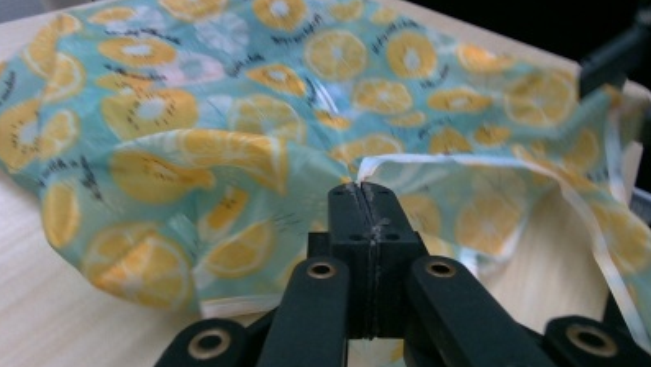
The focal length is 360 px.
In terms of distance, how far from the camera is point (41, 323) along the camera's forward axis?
7.16 inches

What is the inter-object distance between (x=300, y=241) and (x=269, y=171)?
0.039 m

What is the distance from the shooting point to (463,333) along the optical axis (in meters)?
0.054

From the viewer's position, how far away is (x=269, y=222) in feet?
0.586

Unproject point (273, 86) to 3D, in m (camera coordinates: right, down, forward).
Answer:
(-0.039, -0.072, 0.263)

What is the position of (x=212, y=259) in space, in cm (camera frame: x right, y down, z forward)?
(-5.5, 3.7, 17.5)

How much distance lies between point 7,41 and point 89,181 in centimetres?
32.4

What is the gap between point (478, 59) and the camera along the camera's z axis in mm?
281

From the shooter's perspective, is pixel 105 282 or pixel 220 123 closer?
pixel 105 282

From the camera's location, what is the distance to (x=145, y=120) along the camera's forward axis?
20.1 cm

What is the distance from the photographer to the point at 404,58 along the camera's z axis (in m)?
0.298

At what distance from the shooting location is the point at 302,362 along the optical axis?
0.161 ft

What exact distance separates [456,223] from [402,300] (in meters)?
0.154

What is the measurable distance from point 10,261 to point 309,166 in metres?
0.182

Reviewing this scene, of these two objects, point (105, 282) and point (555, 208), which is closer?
point (105, 282)

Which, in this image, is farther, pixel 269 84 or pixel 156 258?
pixel 269 84

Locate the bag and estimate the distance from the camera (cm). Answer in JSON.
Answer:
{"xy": [392, 166], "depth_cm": 20.5}

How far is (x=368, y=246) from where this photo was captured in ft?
0.260
